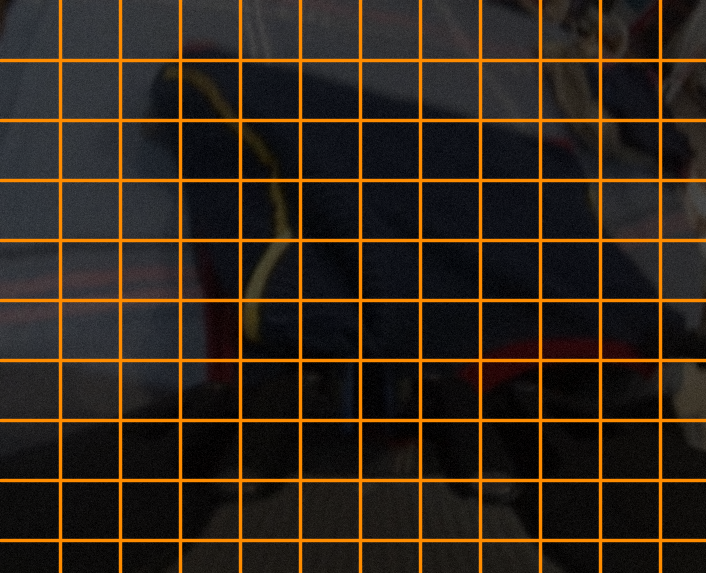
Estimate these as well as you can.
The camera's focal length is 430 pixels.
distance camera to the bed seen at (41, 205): 16.6 centimetres
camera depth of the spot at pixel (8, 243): 15.1 centimetres
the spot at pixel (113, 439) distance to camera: 6.5 centimetres
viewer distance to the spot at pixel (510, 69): 50.6 centimetres
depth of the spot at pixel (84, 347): 15.3 centimetres
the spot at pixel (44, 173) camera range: 17.4 centimetres
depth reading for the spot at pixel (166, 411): 8.1 centimetres
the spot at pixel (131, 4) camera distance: 26.4 centimetres
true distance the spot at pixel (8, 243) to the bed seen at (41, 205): 2.7 centimetres
